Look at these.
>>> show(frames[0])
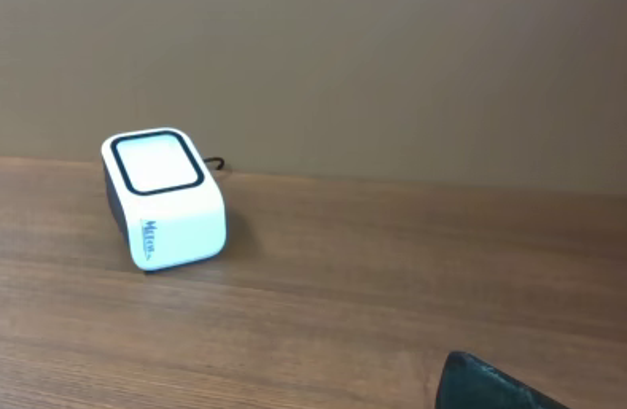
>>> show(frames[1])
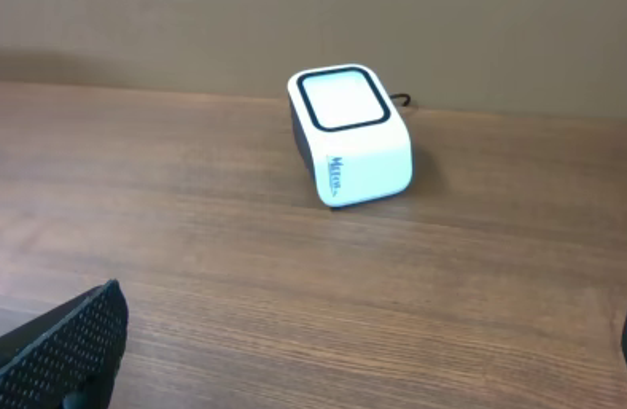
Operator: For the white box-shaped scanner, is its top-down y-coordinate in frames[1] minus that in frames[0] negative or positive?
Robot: negative
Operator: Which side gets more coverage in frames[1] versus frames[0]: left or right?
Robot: left
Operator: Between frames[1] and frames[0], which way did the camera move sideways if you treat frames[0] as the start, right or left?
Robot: left
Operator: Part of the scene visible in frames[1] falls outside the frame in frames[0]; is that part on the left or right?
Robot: left
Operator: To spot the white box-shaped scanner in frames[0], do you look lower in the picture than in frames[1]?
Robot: yes
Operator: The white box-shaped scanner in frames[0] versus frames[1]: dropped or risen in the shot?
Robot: dropped
